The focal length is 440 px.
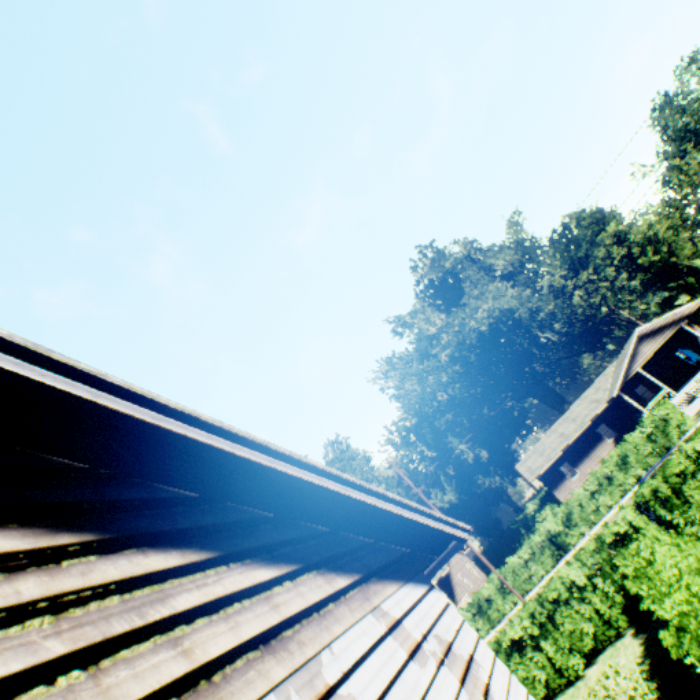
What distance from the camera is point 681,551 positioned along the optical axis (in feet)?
24.5

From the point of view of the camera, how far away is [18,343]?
7.51 ft

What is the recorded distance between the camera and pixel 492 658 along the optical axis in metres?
4.72

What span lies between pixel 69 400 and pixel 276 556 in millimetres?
1963

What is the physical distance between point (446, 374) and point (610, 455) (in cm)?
3337

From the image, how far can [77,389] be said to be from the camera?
8.13 ft

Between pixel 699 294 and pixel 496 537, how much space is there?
131ft

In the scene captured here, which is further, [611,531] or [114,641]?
[611,531]

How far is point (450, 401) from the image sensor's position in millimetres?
59805

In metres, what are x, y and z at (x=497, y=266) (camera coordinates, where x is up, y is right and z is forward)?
(12.72, 22.98, 68.88)

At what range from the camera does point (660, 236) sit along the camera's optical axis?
197 feet

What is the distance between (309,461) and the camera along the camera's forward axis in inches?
153

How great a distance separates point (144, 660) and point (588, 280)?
242 feet

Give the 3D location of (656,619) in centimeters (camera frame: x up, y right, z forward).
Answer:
(-692, 785, 1083)

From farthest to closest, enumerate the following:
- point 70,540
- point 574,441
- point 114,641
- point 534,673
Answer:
1. point 574,441
2. point 534,673
3. point 70,540
4. point 114,641

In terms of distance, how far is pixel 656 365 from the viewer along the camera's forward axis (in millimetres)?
40703

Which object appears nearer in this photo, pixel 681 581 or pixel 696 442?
pixel 681 581

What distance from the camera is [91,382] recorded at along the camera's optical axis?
2568 mm

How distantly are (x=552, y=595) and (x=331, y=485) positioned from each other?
11.8m

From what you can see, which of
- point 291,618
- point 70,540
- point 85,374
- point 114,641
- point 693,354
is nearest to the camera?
point 114,641

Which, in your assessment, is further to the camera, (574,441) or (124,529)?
(574,441)

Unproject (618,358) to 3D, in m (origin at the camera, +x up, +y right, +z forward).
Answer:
(-1.01, 26.69, 43.44)

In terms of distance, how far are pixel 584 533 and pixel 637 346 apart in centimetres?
1812
